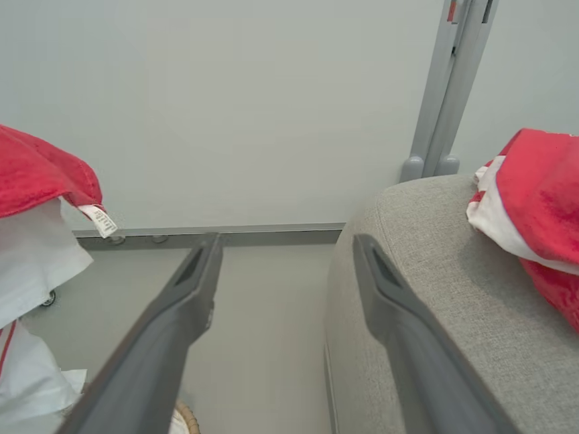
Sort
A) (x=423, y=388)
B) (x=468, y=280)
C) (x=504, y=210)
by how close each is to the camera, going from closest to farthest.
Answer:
(x=423, y=388) < (x=504, y=210) < (x=468, y=280)

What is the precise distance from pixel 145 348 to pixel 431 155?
0.664 metres

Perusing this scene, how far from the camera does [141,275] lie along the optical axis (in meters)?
0.712

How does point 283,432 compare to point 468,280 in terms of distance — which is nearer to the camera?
point 468,280

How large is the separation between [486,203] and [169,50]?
500 mm

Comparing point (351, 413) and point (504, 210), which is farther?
point (351, 413)

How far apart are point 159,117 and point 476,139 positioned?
586 mm

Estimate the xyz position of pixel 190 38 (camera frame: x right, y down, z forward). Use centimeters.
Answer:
(-15.5, -28.0, 50.2)

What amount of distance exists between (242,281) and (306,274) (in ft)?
0.454

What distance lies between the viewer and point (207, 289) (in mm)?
90

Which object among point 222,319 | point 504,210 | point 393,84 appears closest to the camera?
point 504,210

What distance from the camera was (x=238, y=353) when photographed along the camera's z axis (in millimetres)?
568

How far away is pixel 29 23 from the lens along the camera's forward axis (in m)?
0.470

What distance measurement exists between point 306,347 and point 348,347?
28.7 centimetres

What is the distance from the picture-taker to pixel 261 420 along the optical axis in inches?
19.01

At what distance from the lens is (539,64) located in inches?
21.58

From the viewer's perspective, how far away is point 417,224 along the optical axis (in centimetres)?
31.5

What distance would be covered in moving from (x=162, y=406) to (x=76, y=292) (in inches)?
29.75

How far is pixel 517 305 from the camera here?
0.225 m

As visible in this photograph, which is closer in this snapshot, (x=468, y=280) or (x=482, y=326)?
(x=482, y=326)

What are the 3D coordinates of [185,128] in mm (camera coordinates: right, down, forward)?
(-190, -160, 588)

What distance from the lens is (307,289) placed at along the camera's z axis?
26.88 inches

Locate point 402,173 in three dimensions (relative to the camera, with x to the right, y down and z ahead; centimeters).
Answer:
(22.2, -8.5, 65.7)
